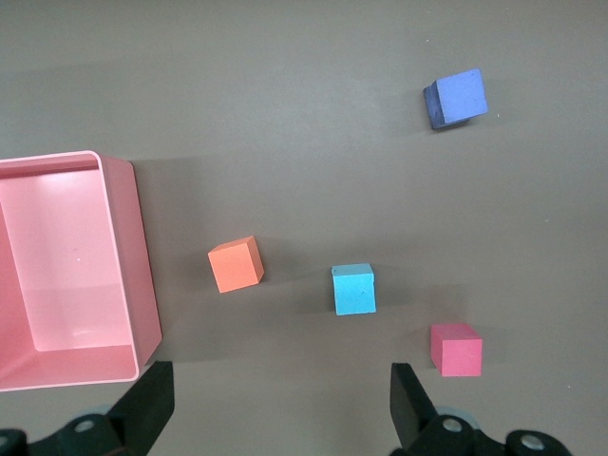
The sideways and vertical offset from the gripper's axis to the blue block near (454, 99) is 205 mm right and 209 mm up.
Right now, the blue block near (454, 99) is 449 mm from the gripper tips.
